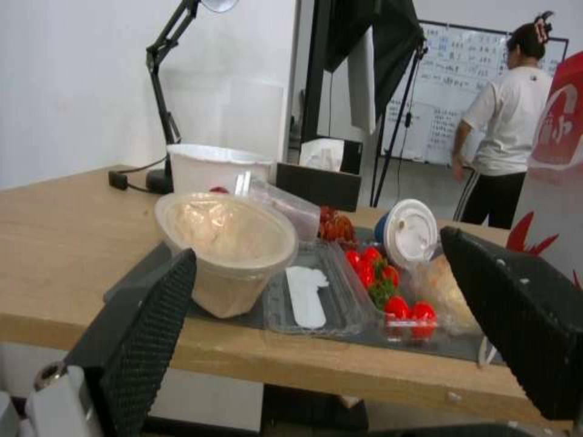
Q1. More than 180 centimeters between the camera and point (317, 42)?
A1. No

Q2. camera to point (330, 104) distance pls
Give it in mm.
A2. 2484 millimeters

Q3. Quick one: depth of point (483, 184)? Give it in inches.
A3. 81.3 inches

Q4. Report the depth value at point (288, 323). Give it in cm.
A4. 29.1 centimeters

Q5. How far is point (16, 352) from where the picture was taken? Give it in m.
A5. 0.975 meters

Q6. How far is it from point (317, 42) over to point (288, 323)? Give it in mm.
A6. 794 millimeters

